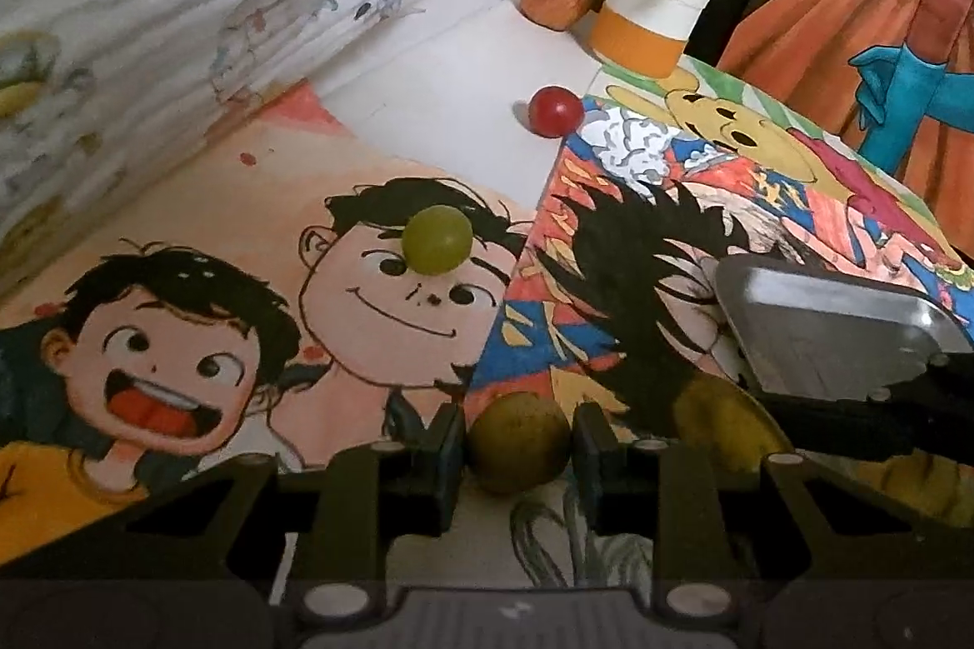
The red cherry-like fruit at <555, 112> measures 0.033 metres across.
The distance from the metal tray at <814, 334> to the red cherry-like fruit at <555, 112> is 0.187 metres.
The distance between the lens and the metal tray at <814, 334> is 0.290 metres.
Weighing the small round brown fruit at <518, 440> against the red cherry-like fruit at <555, 112> for camera distance, the nearer is the small round brown fruit.
